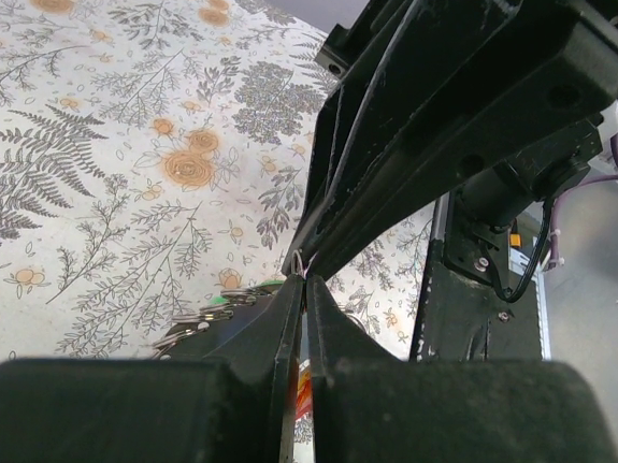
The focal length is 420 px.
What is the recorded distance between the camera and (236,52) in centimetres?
50.6

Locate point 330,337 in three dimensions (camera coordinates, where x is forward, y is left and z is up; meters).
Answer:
(0.089, -0.005, -0.023)

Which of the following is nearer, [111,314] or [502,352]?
[111,314]

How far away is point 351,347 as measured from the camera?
85 millimetres

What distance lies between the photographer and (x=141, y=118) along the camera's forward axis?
1.264ft

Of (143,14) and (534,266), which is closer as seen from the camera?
(534,266)

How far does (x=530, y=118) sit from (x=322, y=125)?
0.295 feet

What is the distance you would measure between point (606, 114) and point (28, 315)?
0.45 meters

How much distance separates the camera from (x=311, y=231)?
0.16 metres

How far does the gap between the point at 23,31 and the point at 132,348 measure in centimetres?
34.4

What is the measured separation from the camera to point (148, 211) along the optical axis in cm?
32.8

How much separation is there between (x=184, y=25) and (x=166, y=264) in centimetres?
34.2

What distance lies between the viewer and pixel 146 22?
48.1 cm

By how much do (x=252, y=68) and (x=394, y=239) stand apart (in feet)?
0.88

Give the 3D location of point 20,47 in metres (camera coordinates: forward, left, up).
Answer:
(0.388, 0.269, 0.172)

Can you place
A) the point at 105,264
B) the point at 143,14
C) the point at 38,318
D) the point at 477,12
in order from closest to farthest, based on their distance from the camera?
1. the point at 477,12
2. the point at 38,318
3. the point at 105,264
4. the point at 143,14

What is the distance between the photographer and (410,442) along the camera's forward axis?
0.03 meters

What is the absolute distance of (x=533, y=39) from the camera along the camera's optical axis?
0.11 metres

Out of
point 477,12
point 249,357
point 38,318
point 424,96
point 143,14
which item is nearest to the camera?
point 249,357

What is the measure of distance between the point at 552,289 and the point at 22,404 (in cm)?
48.9

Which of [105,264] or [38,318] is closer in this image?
[38,318]

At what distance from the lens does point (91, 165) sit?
33.6 cm

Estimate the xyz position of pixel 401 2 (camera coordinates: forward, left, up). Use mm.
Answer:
(130, -29, 72)
